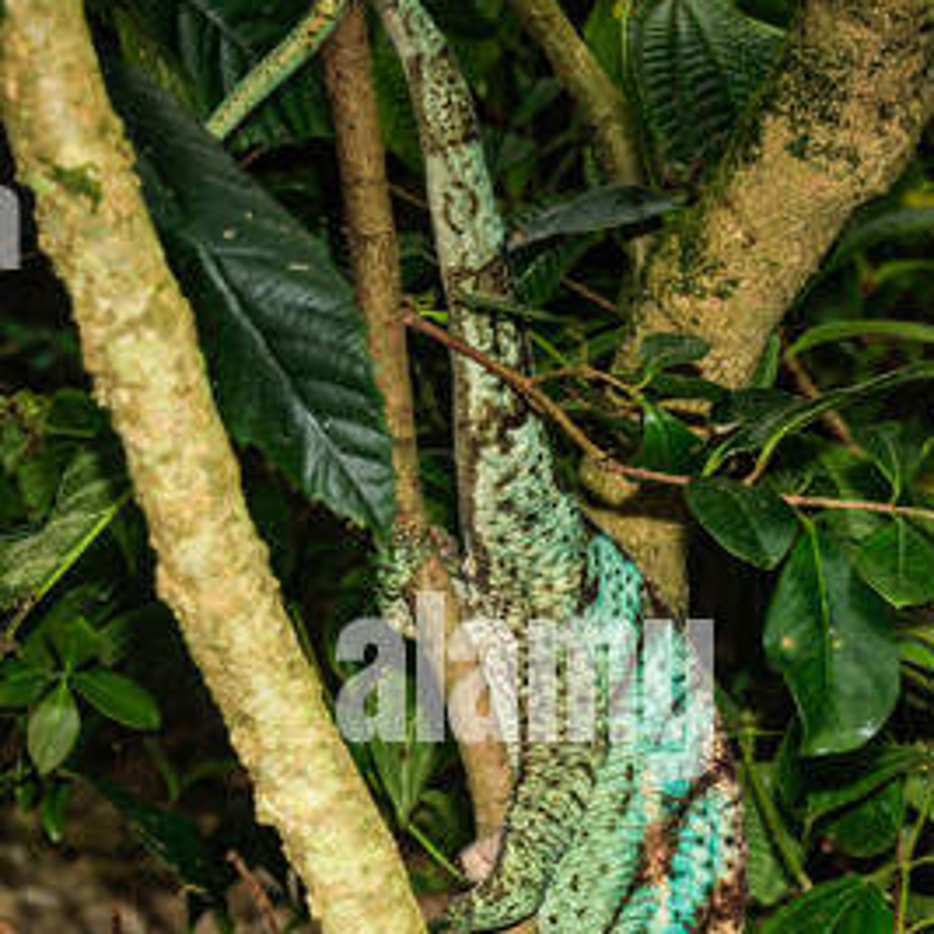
In this image, the depth of the green leaf at pixel (264, 313) is roughly 61.8 centimeters.
